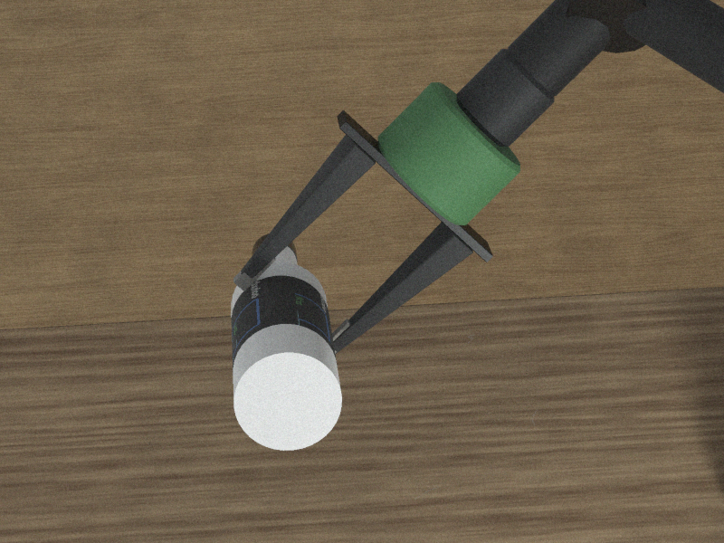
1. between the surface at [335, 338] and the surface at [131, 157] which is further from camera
the surface at [131, 157]
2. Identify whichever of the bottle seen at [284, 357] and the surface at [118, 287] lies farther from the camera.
the surface at [118, 287]
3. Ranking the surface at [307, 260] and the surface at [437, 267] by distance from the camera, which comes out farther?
the surface at [307, 260]
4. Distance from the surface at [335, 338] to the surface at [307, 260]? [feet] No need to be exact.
3 feet
